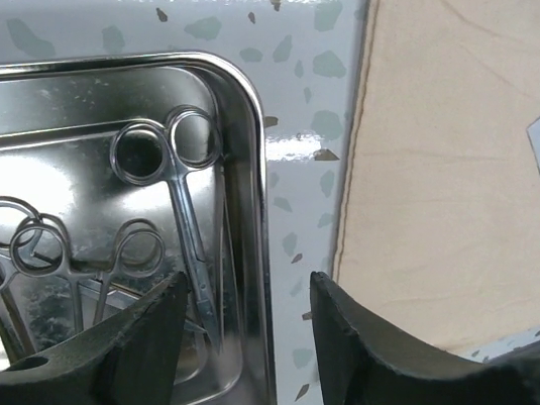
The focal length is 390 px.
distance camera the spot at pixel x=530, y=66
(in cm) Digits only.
26.2

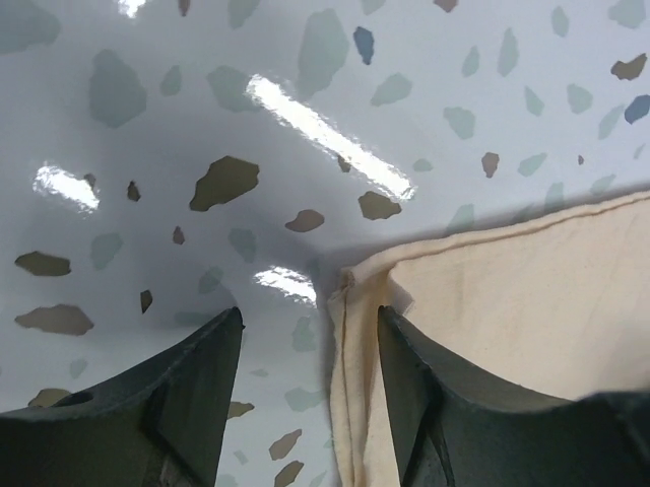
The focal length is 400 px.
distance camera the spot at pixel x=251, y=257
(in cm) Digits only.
14.3

